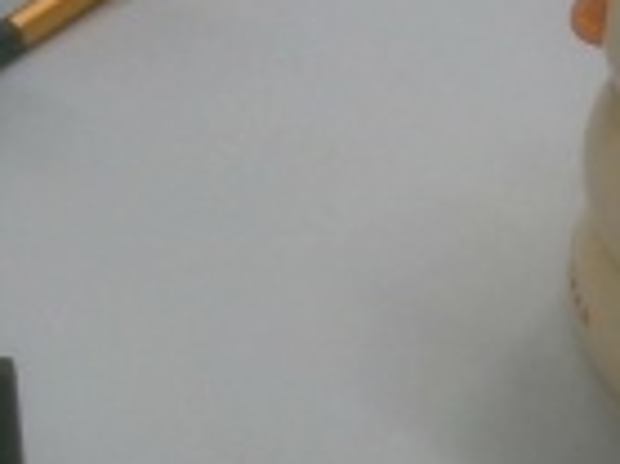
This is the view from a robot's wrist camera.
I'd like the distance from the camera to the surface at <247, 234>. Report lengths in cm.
27.3
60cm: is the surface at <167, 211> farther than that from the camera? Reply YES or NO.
NO
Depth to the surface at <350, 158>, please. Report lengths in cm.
29.5
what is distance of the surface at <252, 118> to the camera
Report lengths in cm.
31.6
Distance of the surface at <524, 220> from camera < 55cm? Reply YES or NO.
YES
